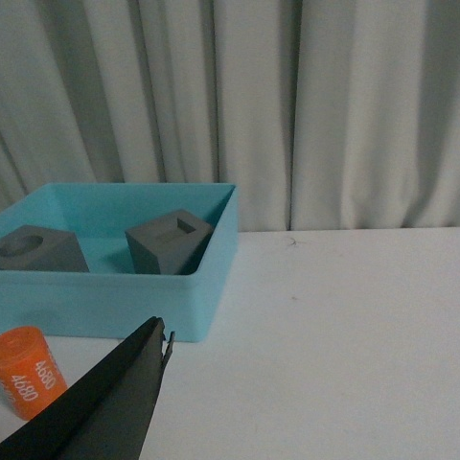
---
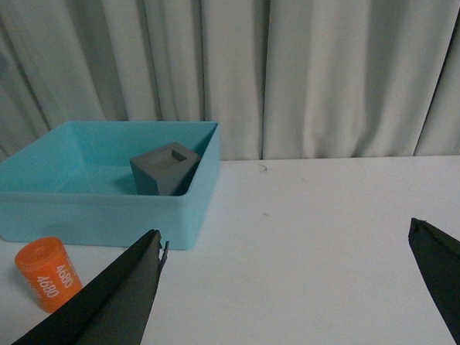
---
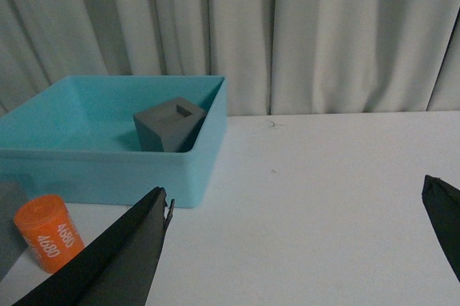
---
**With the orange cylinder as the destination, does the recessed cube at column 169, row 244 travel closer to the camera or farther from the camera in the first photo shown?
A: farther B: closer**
B: closer

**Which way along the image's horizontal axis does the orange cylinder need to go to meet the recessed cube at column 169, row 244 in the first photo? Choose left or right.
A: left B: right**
B: right

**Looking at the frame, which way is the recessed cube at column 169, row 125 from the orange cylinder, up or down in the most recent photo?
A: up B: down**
A: up

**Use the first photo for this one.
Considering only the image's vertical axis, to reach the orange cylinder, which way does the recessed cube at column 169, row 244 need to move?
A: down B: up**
A: down

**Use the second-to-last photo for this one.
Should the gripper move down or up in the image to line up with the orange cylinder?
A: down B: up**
A: down

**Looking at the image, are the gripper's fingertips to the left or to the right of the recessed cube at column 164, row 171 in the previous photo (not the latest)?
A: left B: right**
B: right

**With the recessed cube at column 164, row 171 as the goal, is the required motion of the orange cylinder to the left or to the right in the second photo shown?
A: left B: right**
B: right

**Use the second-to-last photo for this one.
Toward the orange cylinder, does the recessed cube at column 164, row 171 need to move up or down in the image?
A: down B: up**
A: down

